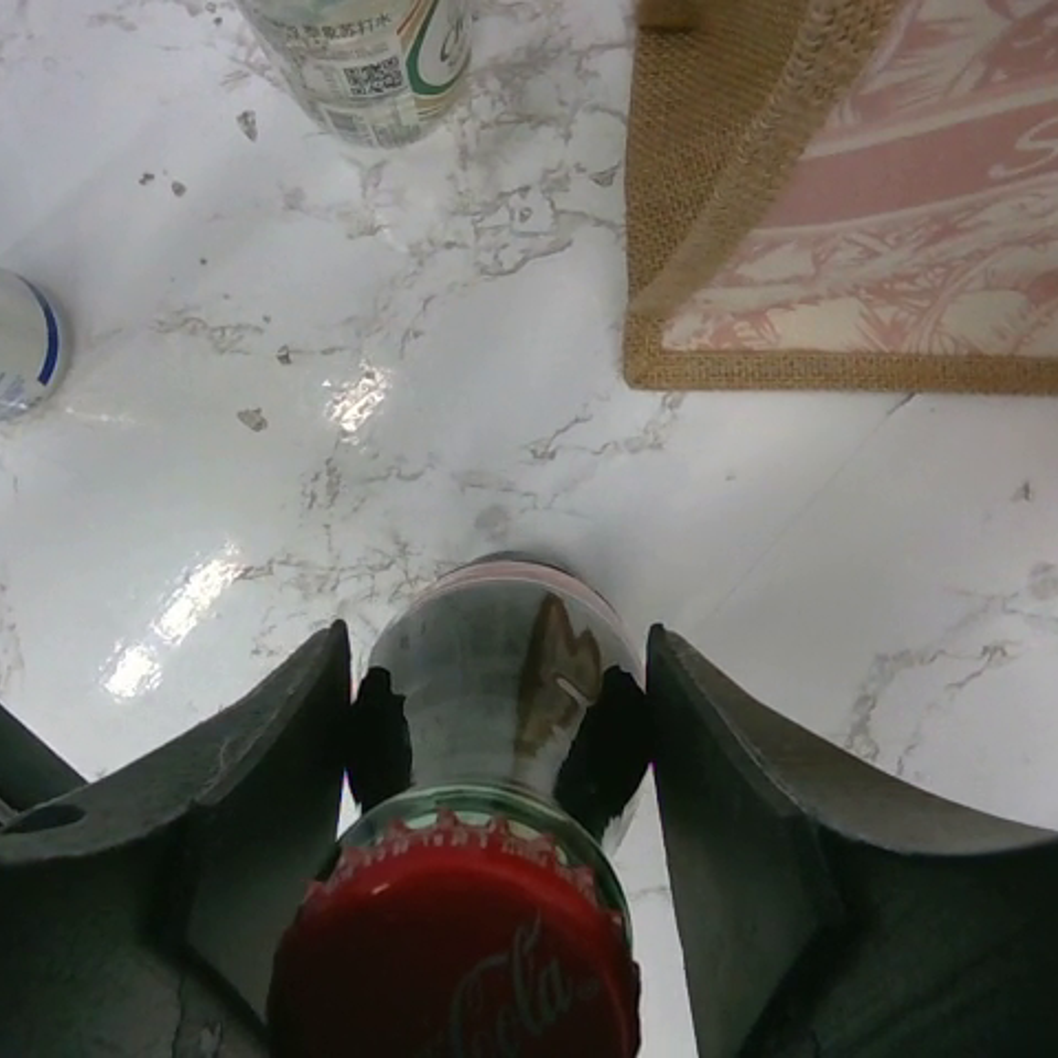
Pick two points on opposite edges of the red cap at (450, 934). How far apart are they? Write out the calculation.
Actual span ≈ 2.9 cm
Edges: (285, 934), (624, 934)
Apparent span = 624 − 285 = 339 px
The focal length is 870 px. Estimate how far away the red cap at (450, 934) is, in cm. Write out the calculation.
Distance = focal length × actual span ÷ apparent span = 870 × 2.9 ÷ 339 = 7.4 cm
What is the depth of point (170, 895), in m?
0.067
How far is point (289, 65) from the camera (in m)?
0.241
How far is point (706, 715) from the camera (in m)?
0.105
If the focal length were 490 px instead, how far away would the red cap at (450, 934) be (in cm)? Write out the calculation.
Distance = focal length × actual span ÷ apparent span = 490 × 2.9 ÷ 339 = 4.2 cm
